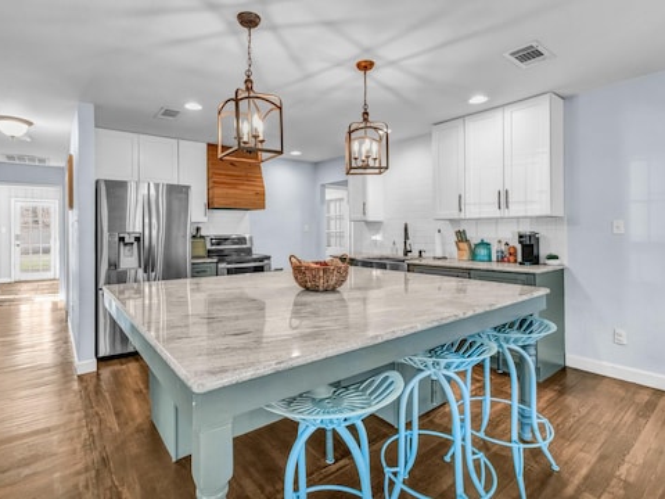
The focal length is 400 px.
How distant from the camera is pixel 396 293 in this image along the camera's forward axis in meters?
2.04

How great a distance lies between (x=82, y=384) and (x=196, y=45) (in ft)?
8.82

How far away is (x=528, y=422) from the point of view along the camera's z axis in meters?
2.22

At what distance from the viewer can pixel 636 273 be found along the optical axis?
3227mm

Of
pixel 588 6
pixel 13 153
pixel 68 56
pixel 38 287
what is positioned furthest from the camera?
pixel 38 287

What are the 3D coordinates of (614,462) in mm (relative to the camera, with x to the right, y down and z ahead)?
(1450, 1099, 2130)

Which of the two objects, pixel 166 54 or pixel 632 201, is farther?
pixel 632 201

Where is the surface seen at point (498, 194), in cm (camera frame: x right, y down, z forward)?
(153, -51, 378)

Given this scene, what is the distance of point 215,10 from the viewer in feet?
6.71

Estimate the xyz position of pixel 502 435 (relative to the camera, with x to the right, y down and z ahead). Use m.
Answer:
(0.98, 1.08, 2.36)

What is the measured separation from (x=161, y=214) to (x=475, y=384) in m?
3.27

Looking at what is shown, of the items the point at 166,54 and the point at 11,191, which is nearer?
the point at 166,54

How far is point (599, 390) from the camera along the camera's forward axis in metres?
3.07

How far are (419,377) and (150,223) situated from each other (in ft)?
10.4

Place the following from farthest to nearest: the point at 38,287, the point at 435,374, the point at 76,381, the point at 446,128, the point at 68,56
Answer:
the point at 38,287
the point at 446,128
the point at 76,381
the point at 68,56
the point at 435,374

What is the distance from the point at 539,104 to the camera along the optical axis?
137 inches

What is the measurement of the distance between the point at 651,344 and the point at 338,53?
3.16 meters

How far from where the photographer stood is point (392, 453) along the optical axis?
2184mm

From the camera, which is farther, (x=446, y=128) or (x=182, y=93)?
(x=446, y=128)

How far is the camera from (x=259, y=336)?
1.25 m

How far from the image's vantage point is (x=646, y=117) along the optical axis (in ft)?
10.4

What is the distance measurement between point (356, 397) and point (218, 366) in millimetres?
544

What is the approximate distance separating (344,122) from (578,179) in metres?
2.23
